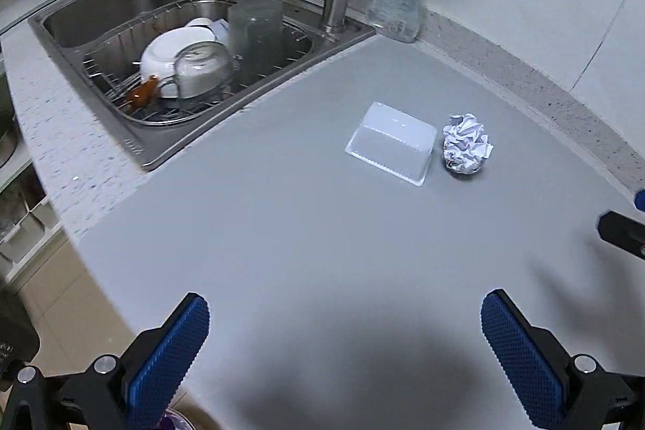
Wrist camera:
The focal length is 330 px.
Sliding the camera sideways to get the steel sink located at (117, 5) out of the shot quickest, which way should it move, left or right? right
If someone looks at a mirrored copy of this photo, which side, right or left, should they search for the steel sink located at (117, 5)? right
